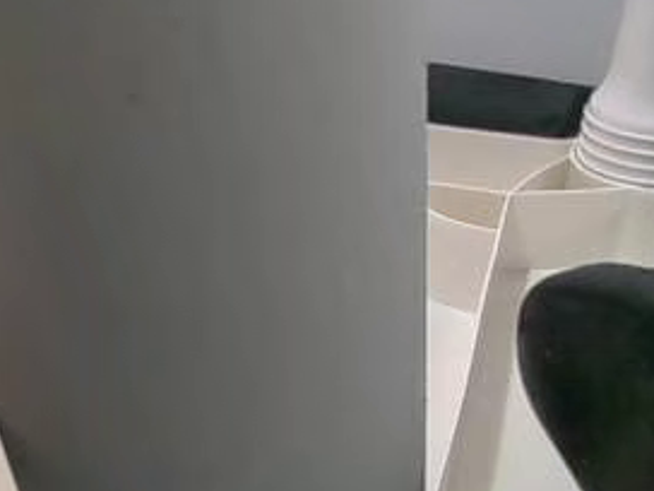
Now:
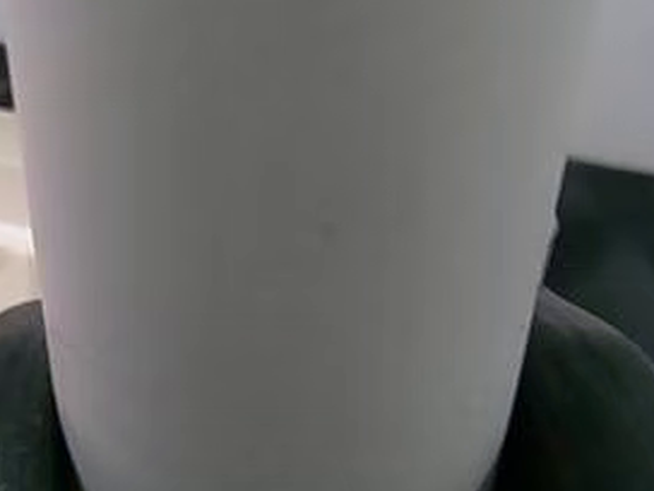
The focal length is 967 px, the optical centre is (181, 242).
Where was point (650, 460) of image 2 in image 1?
on the gripper
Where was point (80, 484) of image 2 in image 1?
on the gripper
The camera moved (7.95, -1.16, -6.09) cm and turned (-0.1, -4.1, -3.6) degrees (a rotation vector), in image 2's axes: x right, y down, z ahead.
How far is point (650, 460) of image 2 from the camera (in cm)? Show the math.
Same point in image 1: it moves with the camera, so can't triangulate
Depth ≈ 6.0 cm
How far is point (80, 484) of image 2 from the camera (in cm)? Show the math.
Same point in image 1: it moves with the camera, so can't triangulate
Depth ≈ 6.9 cm
